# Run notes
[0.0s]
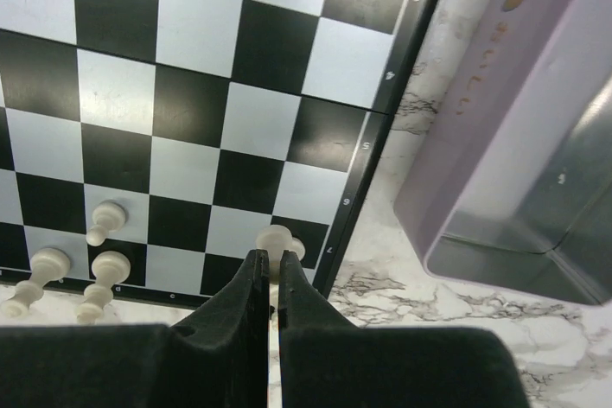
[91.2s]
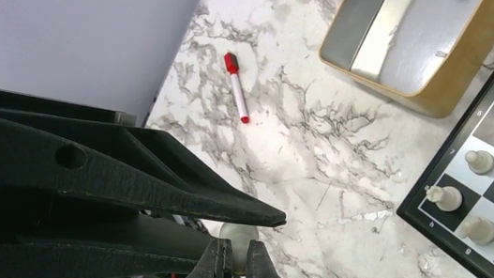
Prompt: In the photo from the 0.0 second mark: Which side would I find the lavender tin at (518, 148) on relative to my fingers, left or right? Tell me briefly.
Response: Going by the photo, right.

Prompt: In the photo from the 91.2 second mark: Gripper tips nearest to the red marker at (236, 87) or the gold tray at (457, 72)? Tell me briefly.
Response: The answer is the gold tray.

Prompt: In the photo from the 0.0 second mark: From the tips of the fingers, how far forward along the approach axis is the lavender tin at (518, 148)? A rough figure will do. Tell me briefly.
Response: 72 millimetres more.

